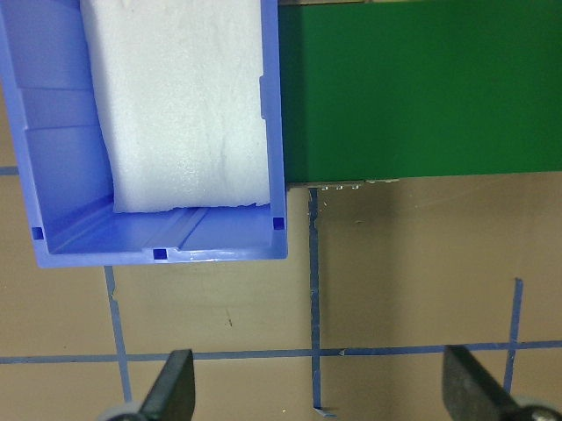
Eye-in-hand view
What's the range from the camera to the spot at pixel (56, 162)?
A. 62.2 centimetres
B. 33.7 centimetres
B.
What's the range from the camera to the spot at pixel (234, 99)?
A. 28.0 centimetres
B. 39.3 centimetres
B.
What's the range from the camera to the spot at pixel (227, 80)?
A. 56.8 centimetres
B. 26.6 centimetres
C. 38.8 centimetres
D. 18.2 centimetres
C.
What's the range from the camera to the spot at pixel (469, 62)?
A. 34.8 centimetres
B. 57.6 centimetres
A.
